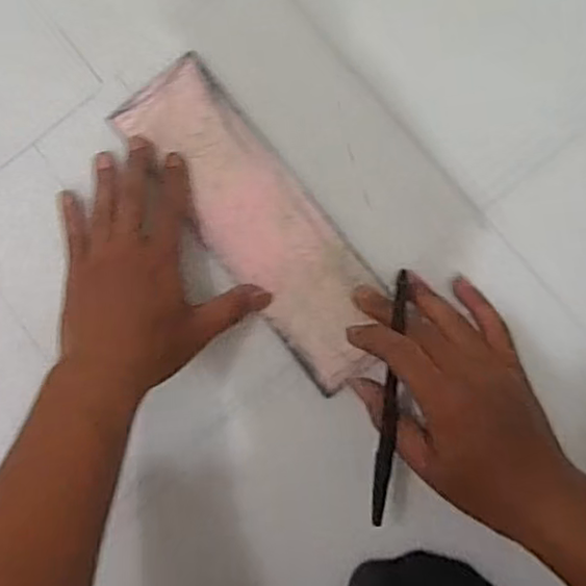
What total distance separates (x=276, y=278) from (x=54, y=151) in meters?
0.188

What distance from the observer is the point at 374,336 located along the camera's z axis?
1.425 ft

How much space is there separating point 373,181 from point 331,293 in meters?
0.084

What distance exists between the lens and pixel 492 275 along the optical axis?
0.477 m

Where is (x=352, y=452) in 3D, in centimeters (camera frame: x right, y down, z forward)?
(3.6, 9.8, 48.0)

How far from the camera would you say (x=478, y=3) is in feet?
1.452

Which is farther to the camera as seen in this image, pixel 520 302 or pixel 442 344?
pixel 520 302

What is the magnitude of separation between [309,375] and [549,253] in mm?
184

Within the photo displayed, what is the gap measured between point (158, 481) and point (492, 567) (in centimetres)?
22.4

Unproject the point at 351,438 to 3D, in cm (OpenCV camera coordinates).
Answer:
(3.5, 9.0, 47.9)

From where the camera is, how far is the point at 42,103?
44.7 centimetres

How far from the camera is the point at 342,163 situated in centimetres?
46.3

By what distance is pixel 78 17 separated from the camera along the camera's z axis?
440mm

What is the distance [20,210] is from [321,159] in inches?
8.88

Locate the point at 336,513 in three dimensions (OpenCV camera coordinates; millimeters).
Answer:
(25, 138, 486)

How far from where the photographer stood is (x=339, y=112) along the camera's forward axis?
45.7 cm

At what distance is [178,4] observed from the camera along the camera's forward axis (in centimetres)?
44.7

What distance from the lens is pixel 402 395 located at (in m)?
0.434

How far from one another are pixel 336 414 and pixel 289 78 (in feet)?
0.774
